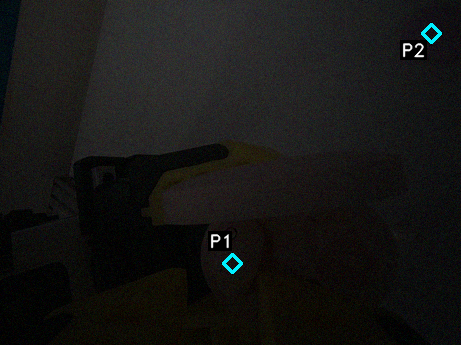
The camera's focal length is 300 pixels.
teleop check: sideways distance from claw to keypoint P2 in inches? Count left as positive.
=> -7
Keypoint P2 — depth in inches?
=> 11
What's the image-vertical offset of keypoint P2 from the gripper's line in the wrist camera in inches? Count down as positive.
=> -3
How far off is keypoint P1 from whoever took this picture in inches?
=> 3
